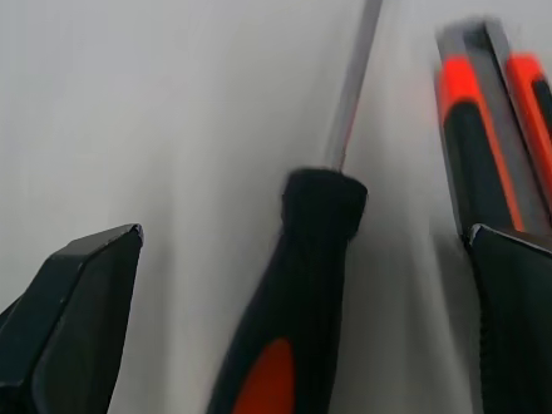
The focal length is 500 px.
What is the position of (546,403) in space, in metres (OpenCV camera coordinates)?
(0.041, 0.030, 0.075)

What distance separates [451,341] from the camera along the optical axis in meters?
0.114

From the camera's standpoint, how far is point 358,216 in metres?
0.127

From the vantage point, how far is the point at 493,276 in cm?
9.4

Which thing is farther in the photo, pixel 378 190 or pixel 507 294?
pixel 378 190

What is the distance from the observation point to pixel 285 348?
10.5cm

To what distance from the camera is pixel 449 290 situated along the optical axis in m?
0.120

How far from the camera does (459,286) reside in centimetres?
12.0

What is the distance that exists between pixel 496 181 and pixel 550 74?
0.051 m

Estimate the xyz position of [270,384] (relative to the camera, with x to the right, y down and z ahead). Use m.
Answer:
(-0.001, 0.035, 0.097)

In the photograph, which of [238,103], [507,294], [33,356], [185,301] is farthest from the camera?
[238,103]

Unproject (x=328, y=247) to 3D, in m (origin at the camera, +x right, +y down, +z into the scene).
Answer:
(0.012, 0.010, 0.119)

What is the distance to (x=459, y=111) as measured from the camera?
139 millimetres

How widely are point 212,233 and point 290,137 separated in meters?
0.037

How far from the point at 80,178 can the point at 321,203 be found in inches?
2.81

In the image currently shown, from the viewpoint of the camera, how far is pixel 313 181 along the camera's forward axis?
0.127 meters

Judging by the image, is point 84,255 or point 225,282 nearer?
point 84,255

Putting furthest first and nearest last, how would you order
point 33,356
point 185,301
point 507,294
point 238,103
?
point 238,103, point 185,301, point 507,294, point 33,356

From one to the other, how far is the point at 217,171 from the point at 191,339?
0.049 metres

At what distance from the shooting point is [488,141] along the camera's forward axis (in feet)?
0.433

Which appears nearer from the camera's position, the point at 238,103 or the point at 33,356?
the point at 33,356

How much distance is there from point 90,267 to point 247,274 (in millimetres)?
54

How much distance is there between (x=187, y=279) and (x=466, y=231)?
7.0 centimetres
